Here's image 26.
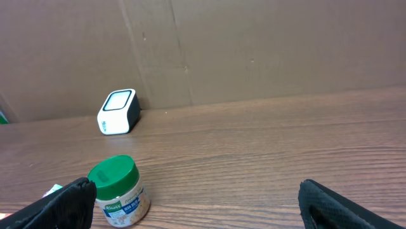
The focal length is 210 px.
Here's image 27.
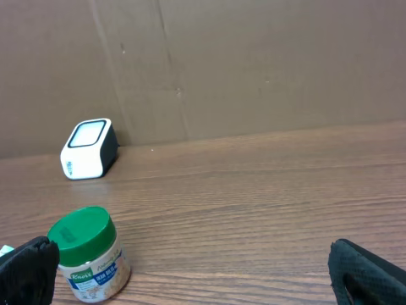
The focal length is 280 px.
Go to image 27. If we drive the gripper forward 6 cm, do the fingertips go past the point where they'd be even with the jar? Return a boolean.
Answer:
false
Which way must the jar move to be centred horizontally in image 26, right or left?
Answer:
right
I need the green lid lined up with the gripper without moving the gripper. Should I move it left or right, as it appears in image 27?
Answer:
right
